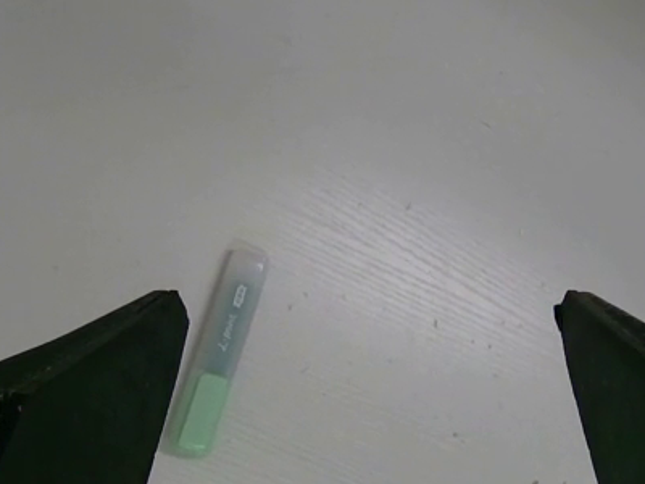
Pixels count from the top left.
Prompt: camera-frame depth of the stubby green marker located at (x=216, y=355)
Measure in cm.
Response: Roughly 36 cm.

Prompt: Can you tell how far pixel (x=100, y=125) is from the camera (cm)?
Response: Roughly 37 cm.

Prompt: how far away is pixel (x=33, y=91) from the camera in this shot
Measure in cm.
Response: Roughly 37 cm.

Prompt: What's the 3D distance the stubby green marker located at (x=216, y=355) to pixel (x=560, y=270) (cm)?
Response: Roughly 25 cm.

